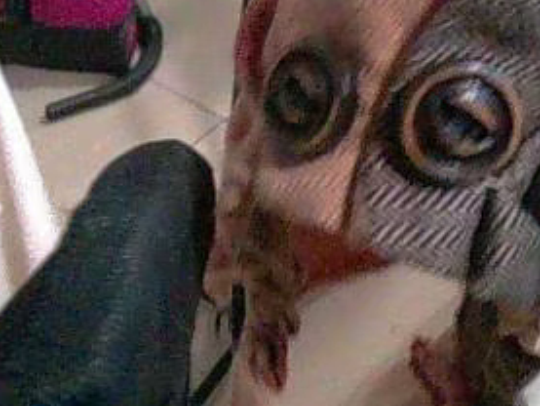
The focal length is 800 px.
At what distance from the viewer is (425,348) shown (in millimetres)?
114

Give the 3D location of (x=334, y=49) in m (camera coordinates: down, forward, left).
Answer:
(-0.015, 0.078, -0.006)

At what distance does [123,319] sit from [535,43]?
0.046 m

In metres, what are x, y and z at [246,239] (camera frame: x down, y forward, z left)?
(0.004, 0.094, 0.003)

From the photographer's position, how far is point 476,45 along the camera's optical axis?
0.071 metres

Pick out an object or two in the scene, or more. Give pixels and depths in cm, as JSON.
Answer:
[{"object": "brown-grey patterned cuff", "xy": [453, 45], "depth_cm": 7.2}]

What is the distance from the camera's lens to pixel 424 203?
75 millimetres

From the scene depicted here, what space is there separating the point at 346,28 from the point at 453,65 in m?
0.012

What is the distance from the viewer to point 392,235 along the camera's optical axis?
0.076 m

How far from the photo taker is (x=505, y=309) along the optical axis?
8.5 cm

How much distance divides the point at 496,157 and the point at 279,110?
0.023 meters

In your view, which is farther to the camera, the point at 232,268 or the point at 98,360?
the point at 232,268

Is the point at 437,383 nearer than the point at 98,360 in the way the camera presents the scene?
No

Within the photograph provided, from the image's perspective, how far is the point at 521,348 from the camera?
3.99 inches

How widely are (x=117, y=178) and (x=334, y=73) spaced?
34 millimetres

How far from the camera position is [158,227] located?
0.302 feet

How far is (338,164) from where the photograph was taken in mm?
77
